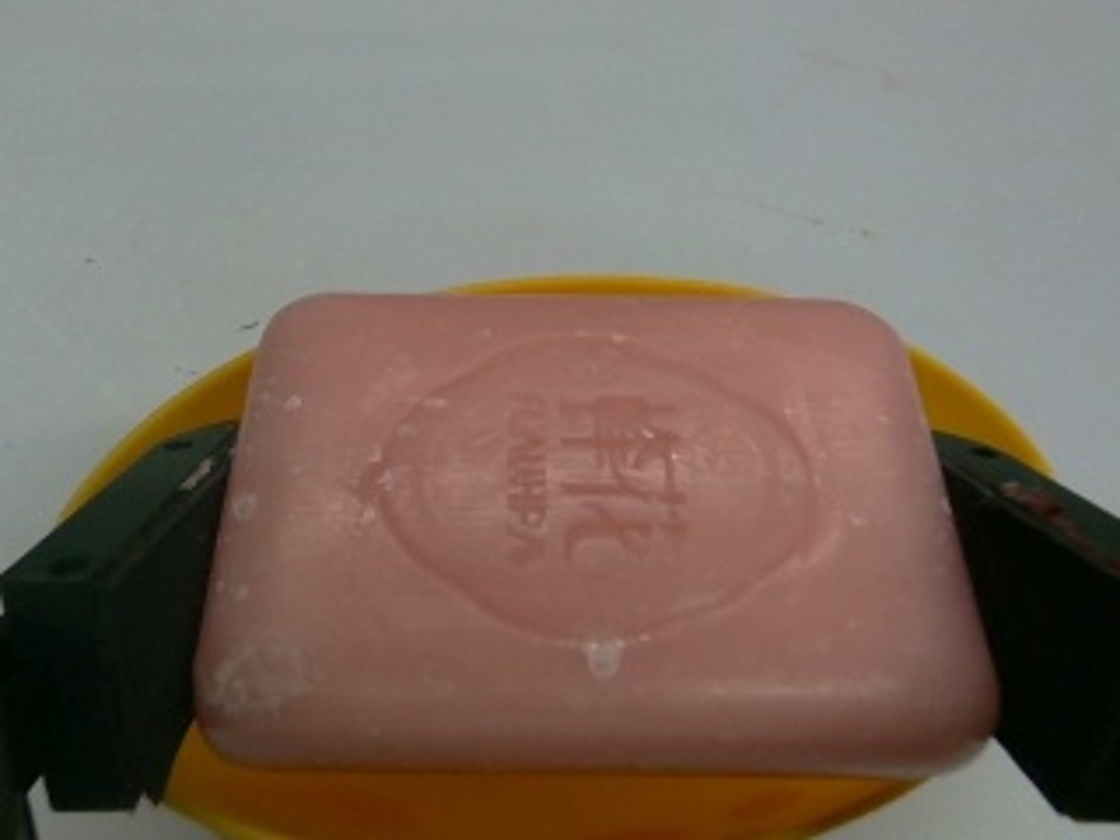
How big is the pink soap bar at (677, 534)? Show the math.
Real span ≈ 6.6 cm
Edge pixels: (220, 527), (952, 539)
Span in the image = √((952 - 220)² + (539 - 527)²) = 732 px
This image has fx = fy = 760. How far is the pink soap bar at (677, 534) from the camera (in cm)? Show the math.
Distance = focal length · real span / span in the image = 760 · 6.6 / 732 = 6.9 cm
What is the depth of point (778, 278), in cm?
19.0
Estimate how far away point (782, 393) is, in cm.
7.4
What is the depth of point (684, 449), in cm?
7.0
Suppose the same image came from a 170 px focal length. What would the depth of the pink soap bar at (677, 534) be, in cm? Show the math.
Distance = focal length · real span / span in the image = 170 · 6.6 / 732 = 1.5 cm
